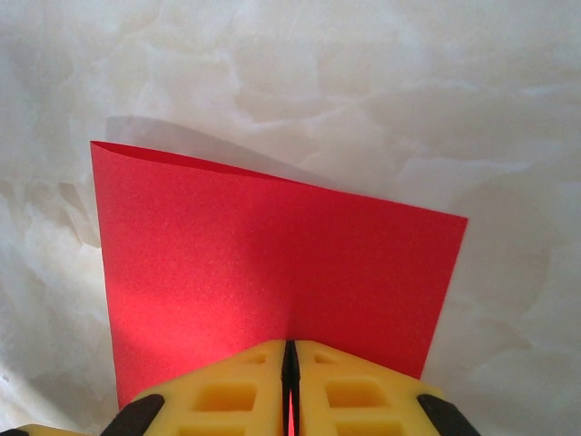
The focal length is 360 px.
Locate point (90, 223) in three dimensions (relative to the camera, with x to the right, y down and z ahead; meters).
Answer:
(-0.065, 0.001, 0.116)

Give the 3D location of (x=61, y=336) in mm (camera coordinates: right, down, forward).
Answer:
(-92, 46, 142)

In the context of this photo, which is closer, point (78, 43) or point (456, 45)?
point (456, 45)

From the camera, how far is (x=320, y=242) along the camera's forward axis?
3.16 inches

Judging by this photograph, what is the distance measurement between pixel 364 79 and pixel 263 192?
0.106 ft

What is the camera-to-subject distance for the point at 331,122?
74mm

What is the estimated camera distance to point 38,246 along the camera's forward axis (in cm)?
13.2

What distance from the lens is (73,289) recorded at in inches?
5.10

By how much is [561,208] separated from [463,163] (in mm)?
18

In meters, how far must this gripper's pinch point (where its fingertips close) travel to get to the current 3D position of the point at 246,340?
0.013

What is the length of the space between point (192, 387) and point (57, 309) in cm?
10.1

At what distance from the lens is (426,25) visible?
0.206ft

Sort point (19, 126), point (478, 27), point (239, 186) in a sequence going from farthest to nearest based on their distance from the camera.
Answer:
point (19, 126) → point (239, 186) → point (478, 27)

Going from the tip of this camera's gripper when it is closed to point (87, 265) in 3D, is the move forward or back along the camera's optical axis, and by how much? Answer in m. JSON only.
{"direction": "forward", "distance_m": 0.029}

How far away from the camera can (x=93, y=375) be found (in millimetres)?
139

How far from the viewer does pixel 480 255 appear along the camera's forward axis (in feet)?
0.225

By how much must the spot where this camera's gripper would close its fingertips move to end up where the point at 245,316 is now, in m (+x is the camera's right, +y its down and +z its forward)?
(-0.012, -0.010, 0.000)

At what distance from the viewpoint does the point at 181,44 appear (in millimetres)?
85

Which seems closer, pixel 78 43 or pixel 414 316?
pixel 414 316

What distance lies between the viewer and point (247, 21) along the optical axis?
0.076 meters

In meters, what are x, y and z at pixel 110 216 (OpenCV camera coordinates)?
(-0.054, -0.002, 0.107)

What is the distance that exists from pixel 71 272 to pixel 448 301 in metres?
0.124

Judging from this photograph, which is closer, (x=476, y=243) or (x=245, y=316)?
(x=476, y=243)

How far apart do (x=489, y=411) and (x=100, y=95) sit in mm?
125

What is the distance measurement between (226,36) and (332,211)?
0.150ft

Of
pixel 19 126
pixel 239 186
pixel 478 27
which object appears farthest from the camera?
pixel 19 126

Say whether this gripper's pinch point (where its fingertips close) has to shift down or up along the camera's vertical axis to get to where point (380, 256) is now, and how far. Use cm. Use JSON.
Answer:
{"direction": "up", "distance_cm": 2.8}
